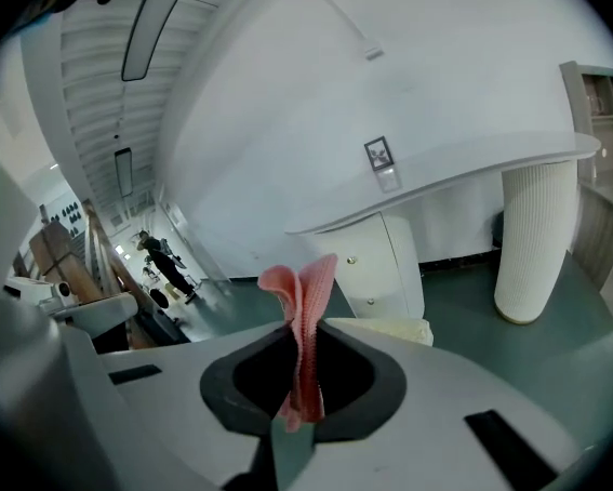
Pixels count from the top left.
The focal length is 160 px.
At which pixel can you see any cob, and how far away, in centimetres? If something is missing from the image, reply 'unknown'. unknown
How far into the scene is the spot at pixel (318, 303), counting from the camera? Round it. 10 centimetres.
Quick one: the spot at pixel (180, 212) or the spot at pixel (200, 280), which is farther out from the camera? The spot at pixel (200, 280).
